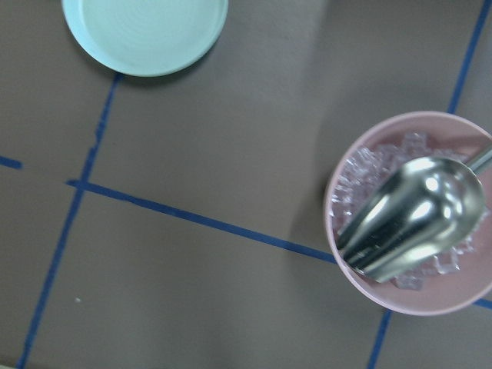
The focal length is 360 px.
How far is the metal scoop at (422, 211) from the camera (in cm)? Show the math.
True size: about 9.5 cm
Edges: (399, 169), (443, 250)
Size in the image = sqrt((443 - 399)^2 + (250 - 169)^2) = 92 px
Depth = focal length * true size / size in the image = 360 * 9.5 / 92 = 37.2 cm
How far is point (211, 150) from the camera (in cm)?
42.7
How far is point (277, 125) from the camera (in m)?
0.432
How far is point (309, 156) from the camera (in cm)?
43.4
